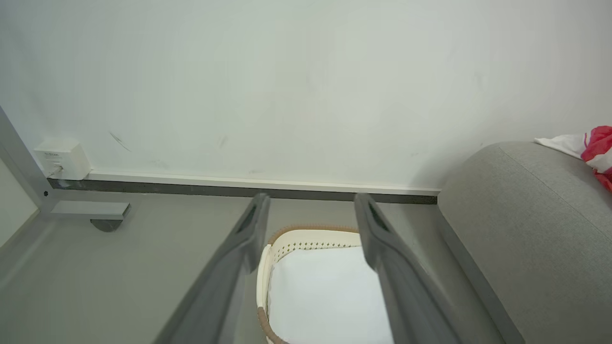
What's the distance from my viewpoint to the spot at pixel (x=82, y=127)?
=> 56.6 cm.
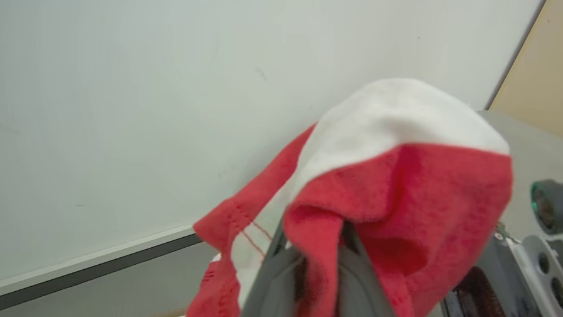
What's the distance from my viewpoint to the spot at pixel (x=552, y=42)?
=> 116.4 cm.
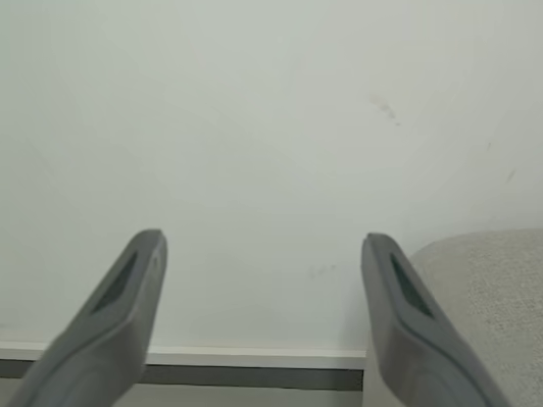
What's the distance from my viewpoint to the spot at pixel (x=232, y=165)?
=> 61.7 cm.
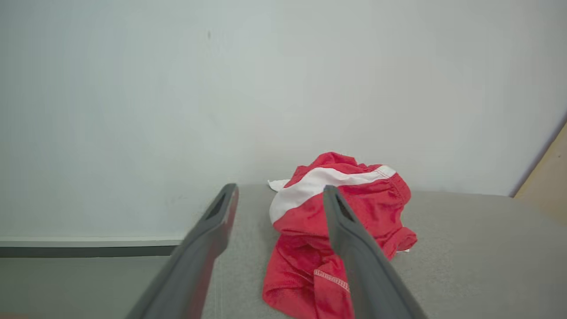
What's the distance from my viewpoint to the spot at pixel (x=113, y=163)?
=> 48.1 cm.
